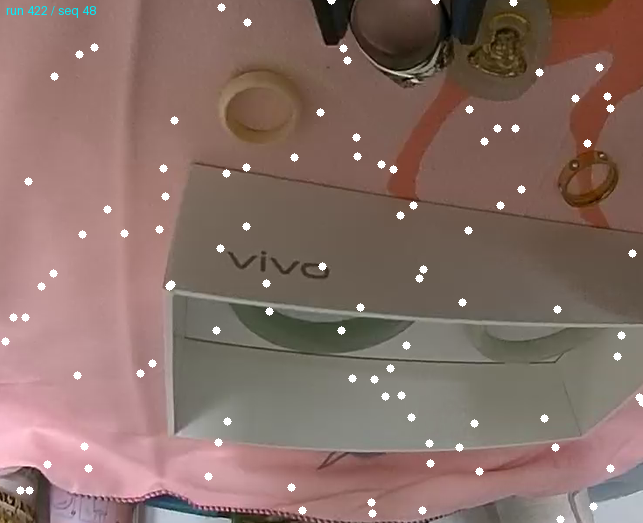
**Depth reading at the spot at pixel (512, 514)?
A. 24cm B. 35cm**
B

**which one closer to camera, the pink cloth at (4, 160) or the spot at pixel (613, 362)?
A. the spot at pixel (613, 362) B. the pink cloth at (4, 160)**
B

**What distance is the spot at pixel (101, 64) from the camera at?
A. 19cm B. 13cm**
B

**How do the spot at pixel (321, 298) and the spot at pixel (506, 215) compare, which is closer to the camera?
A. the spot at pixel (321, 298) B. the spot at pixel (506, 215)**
A

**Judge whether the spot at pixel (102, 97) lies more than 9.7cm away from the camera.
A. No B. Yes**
B

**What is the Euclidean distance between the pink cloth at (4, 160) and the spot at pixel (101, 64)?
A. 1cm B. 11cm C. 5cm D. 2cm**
C

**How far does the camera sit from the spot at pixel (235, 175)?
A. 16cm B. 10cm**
A

